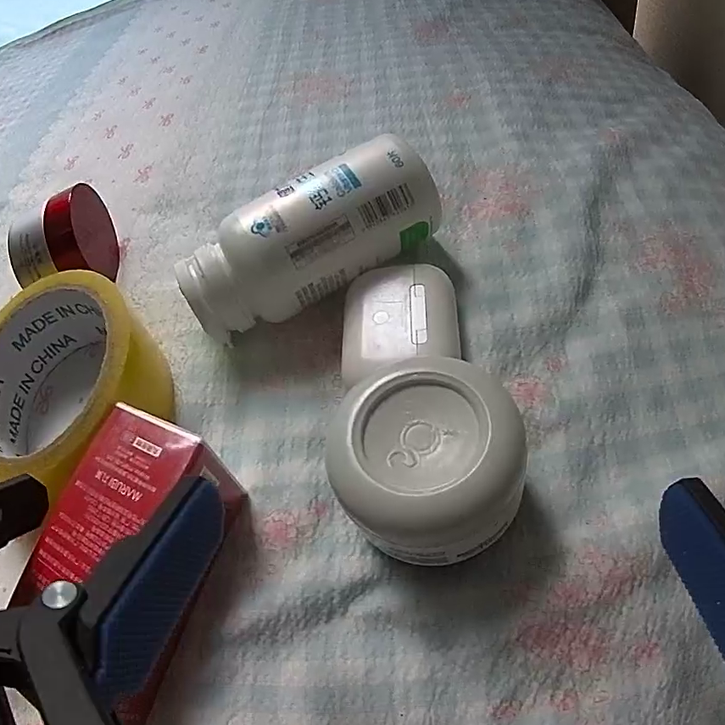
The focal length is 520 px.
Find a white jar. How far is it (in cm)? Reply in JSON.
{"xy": [344, 215], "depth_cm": 18.7}
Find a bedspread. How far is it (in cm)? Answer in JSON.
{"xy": [670, 319], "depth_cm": 20.1}
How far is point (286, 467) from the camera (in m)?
0.17
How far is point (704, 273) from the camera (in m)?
0.22
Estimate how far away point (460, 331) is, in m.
0.20
